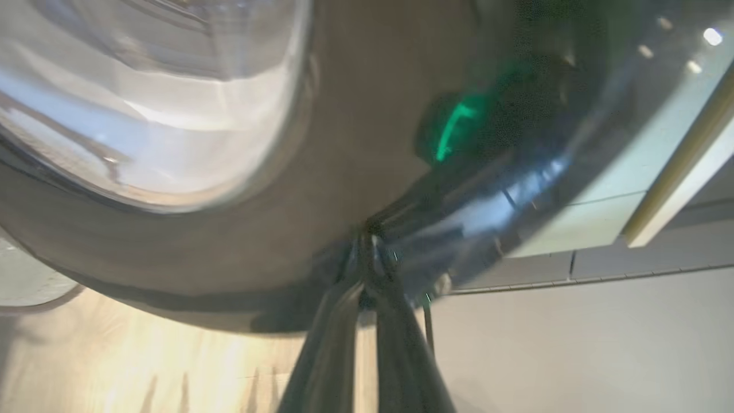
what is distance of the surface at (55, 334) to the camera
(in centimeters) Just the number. 39.0
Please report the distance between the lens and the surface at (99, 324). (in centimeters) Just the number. 44.1
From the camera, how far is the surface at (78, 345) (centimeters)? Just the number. 41.2
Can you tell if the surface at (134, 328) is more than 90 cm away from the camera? no
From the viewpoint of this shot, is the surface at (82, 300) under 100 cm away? yes
